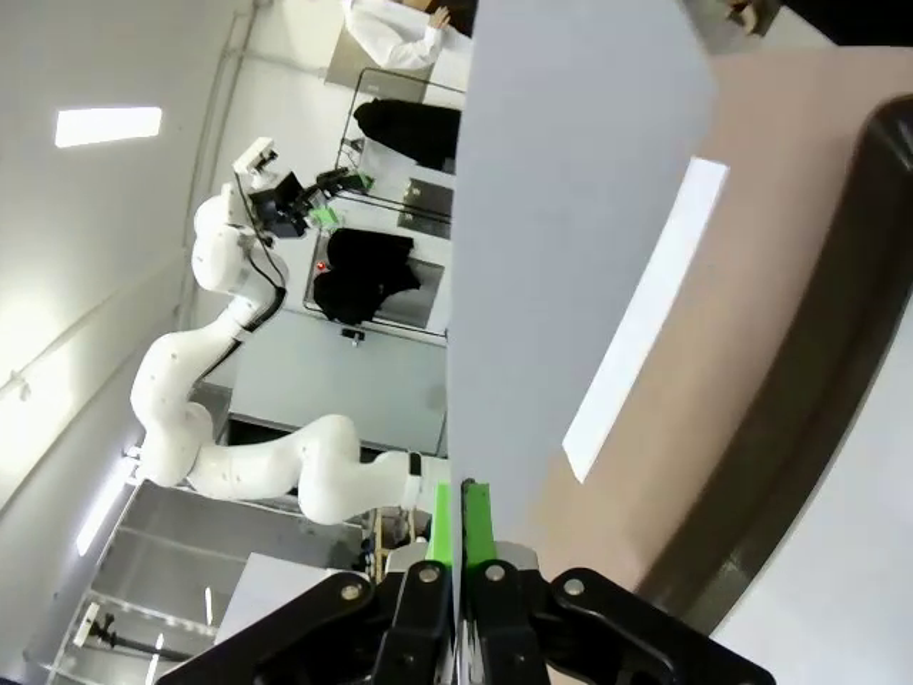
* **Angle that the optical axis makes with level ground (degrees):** 11
